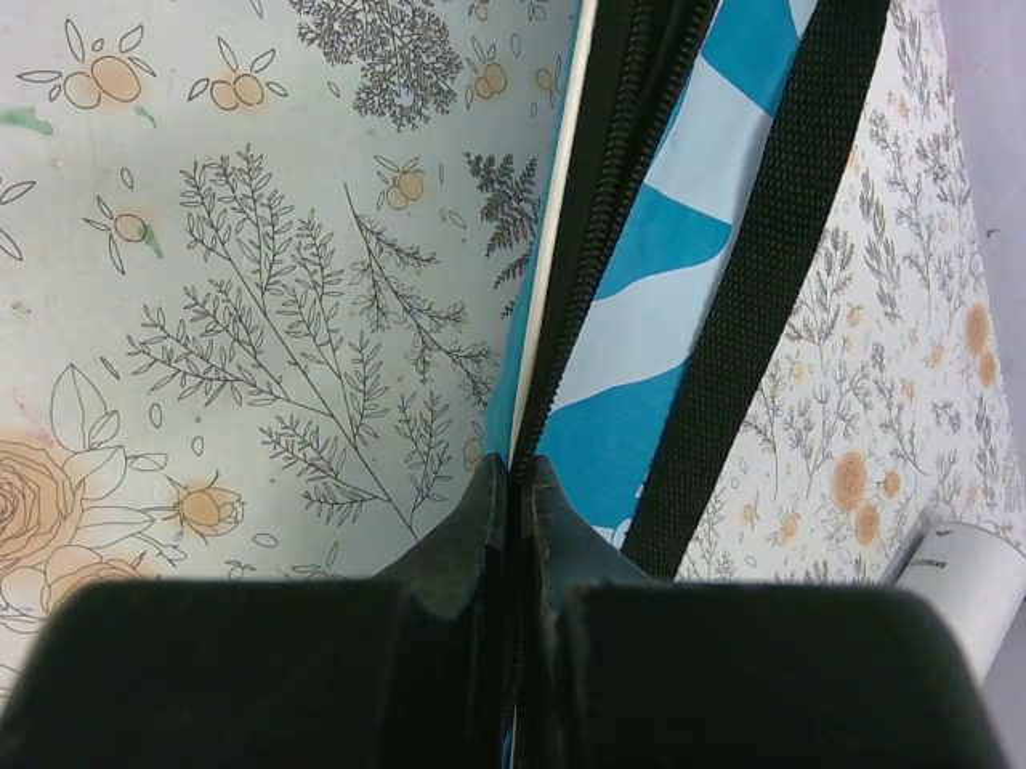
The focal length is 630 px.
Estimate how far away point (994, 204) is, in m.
0.481
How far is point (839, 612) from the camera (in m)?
0.032
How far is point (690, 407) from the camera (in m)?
0.192
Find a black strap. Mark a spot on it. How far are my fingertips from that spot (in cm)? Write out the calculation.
Where the fingertips would meet: pixel (511, 473), depth: about 14.9 cm
Black strap: pixel (831, 72), depth: about 16.7 cm
Forward = object depth - fingertip depth = 16.7 - 14.9 = 1.8 cm
Right of the fingertips: about 8.6 cm
Down from the fingertips: about -10.5 cm
Straight-line distance = sqrt(forward^2 + right^2 + down^2) = sqrt(1.8^2 + 8.6^2 + (-10.5)^2) = 13.7 cm
